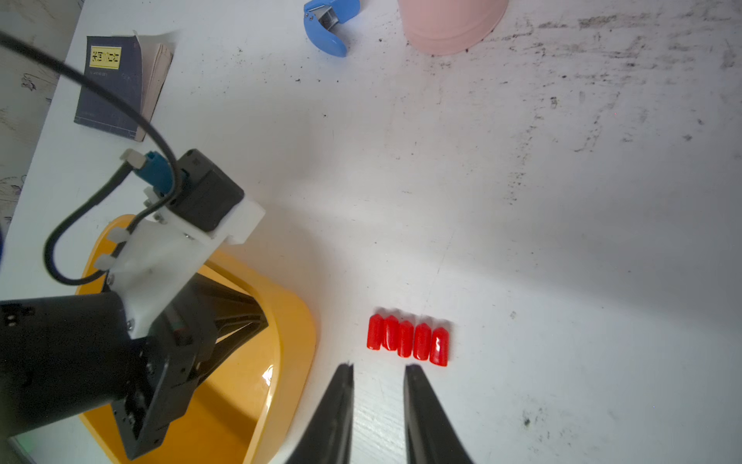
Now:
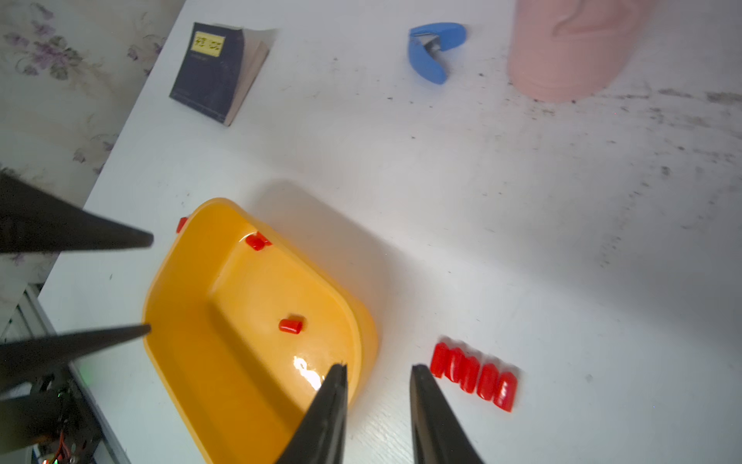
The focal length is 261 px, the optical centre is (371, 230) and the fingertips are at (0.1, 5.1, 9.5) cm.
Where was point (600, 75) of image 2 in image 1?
[485, 18]
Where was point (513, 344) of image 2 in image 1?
[442, 299]
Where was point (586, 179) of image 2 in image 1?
[486, 123]
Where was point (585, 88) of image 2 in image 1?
[474, 35]
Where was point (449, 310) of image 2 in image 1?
[380, 280]
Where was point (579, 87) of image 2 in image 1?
[469, 34]
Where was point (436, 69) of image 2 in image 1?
[336, 43]
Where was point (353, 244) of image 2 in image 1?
[279, 235]
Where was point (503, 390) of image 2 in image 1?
[437, 346]
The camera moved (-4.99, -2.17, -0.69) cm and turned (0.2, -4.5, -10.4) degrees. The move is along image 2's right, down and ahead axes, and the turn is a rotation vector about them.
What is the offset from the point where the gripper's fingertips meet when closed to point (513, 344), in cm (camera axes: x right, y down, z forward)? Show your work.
Same point in image 1: (442, 299)
Lens distortion: small
With the camera's turn undone = (442, 299) rotated by (-0.2, 4.5, 10.4) degrees = (450, 315)
Disparity in x = 450 − 513 = -63 px
Pixels from centre = 450 − 371 = 79 px
Depth = (focal length × move right − pixels from centre × move ahead) / disparity = (261 × (-4.99) − 79 × (-0.69)) / (-63) = (-1302.39 − (-54.51)) / (-63) = -1247.88 / (-63) = 19.8 cm
Right of the camera ≈ 10.7 cm
Down from the camera ≈ 8.1 cm
From the fingertips = (right, down, depth) − fingertips = (10.7, 8.1, 19.8) − (0.1, 5.1, 9.5) = (10.6, 3.0, 10.3) cm
Between the fingers? no
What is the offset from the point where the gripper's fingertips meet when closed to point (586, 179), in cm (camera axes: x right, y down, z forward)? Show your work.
Same point in image 1: (486, 123)
Lens distortion: small
With the camera's turn undone = (486, 123) rotated by (-0.2, 4.5, 10.4) degrees = (530, 145)
Disparity in x = 530 − 586 = -56 px
Pixels from centre = 530 − 371 = 159 px
Depth = (focal length × move right − pixels from centre × move ahead) / disparity = (261 × (-4.99) − 159 × (-0.69)) / (-56) = (-1302.39 − (-109.71)) / (-56) = -1192.68 / (-56) = 21.3 cm
Right of the camera ≈ 17.5 cm
Down from the camera ≈ -3.9 cm
From the fingertips = (right, down, depth) − fingertips = (17.5, -3.9, 21.3) − (0.1, 5.1, 9.5) = (17.4, -9.0, 11.8) cm
Between the fingers? no
